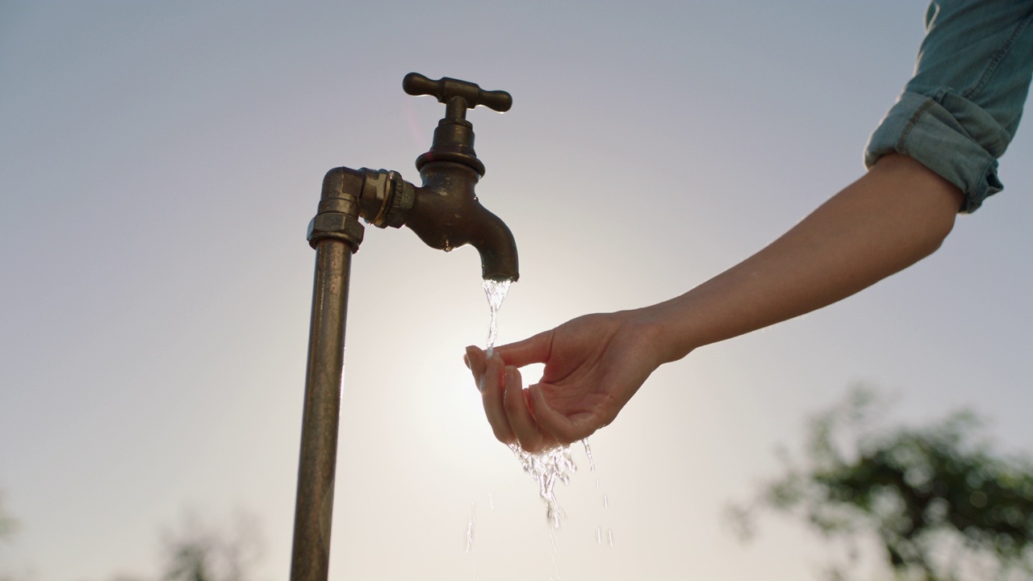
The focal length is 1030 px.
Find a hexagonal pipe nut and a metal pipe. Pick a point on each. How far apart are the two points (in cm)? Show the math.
Hexagonal pipe nut: at (336, 228), depth ≈ 62.6 cm
Metal pipe: at (324, 369), depth ≈ 59.5 cm
Offset in the image plane ≈ 8.3 cm
Depth offset = 62.6 - 59.5 = 3.1 cm
Total distance = √(offset in the image plane² + depth offset²) = √(8.3² + 3.1²) = 8.9 cm
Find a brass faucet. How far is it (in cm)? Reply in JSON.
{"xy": [439, 190], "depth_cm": 70.2}
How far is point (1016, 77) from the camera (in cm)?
54.5
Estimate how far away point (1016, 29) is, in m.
0.54
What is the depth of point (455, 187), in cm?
70.9
